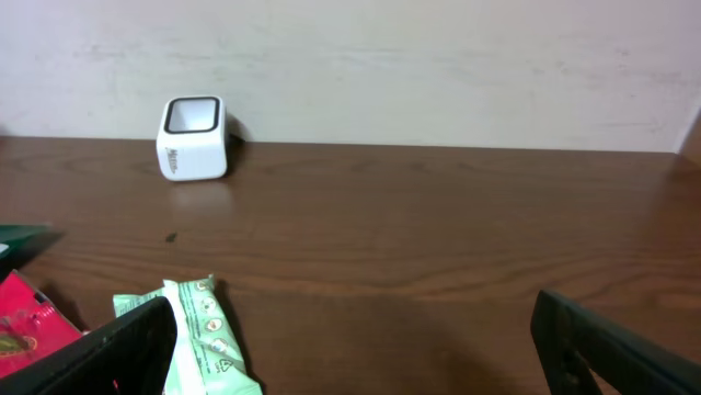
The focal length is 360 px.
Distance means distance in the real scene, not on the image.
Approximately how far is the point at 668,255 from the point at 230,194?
50.5 cm

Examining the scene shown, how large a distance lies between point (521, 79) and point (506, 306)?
39.9 cm

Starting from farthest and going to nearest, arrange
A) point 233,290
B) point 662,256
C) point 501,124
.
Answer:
point 501,124
point 662,256
point 233,290

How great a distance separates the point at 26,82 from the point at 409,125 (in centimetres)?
63.4

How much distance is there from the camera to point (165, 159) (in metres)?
0.470

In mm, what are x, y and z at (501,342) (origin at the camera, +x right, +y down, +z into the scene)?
(121, 115, 278)

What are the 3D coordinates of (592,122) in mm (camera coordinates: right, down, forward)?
(410, -123, 590)

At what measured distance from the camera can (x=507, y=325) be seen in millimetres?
292

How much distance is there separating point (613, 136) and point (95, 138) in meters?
0.903

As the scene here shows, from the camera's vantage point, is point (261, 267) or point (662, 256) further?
point (662, 256)

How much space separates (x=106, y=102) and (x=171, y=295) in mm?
475

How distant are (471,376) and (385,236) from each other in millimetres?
172

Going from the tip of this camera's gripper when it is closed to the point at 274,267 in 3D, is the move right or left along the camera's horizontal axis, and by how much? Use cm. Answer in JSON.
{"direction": "left", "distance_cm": 7.1}

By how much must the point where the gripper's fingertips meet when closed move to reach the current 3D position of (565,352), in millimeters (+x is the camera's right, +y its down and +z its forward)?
(51, 2, -12)

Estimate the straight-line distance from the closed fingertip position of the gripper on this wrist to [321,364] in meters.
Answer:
0.189

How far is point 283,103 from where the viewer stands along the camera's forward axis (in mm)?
587

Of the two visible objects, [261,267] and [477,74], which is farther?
[477,74]

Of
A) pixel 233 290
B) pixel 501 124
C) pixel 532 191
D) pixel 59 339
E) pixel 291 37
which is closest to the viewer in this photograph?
pixel 59 339

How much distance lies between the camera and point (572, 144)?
61.2cm

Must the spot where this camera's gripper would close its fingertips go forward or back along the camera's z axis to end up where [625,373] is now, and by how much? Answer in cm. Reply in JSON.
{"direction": "back", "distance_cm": 3.0}

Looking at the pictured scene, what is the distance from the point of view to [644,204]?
18.06 inches

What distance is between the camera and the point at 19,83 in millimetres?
579

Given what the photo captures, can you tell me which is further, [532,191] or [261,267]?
[532,191]

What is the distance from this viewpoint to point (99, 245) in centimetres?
37.3

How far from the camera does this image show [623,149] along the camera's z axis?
24.22 inches

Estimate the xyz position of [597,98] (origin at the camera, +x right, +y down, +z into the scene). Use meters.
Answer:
(0.405, -0.158, 0.570)

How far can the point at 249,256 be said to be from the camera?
0.363 meters
